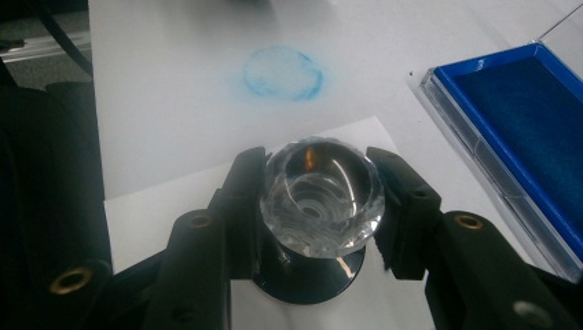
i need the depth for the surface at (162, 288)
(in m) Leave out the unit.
0.052

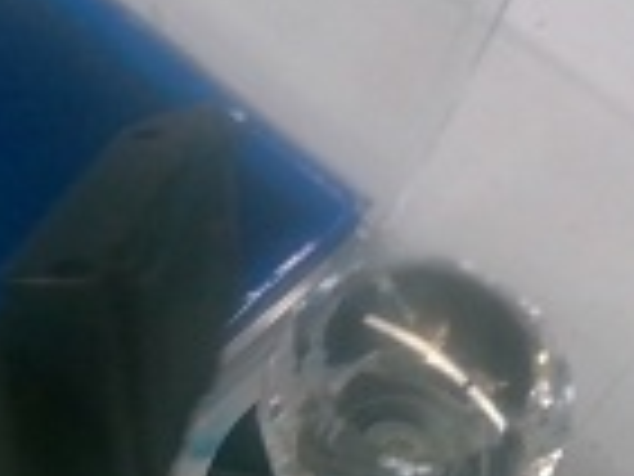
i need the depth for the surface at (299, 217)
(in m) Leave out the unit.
0.181

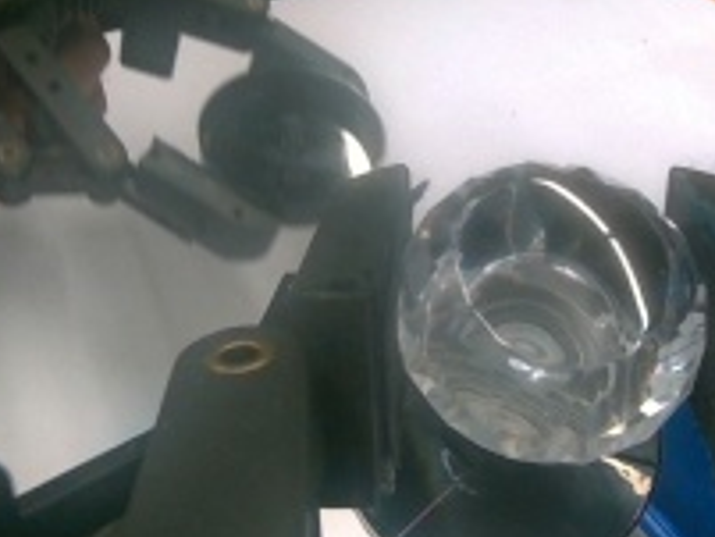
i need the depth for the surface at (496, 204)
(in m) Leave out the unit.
0.090

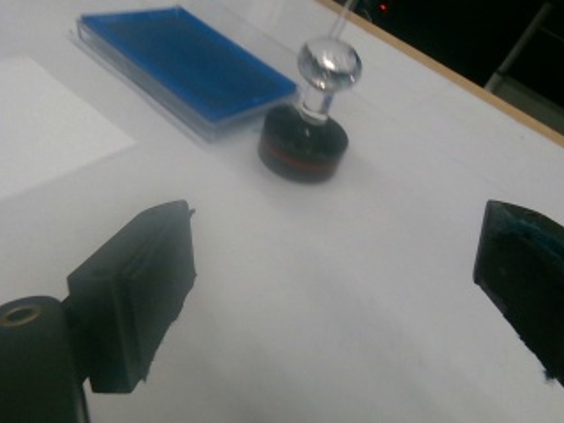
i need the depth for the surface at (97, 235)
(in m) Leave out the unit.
0.170

